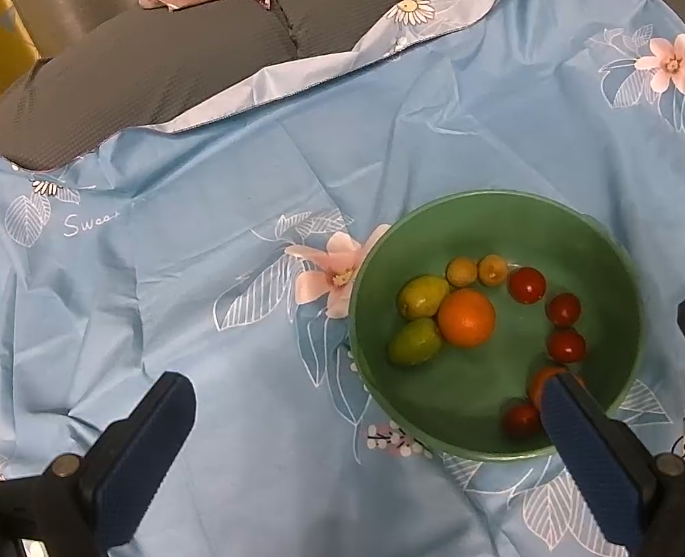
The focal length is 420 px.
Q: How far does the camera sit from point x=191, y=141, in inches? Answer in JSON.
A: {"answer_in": 20.5}
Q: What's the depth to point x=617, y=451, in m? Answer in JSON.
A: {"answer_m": 0.068}
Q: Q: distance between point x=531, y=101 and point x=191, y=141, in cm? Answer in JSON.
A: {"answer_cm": 46.6}
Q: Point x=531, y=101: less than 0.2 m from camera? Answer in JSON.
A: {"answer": false}
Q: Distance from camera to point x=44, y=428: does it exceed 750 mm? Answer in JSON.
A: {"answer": false}
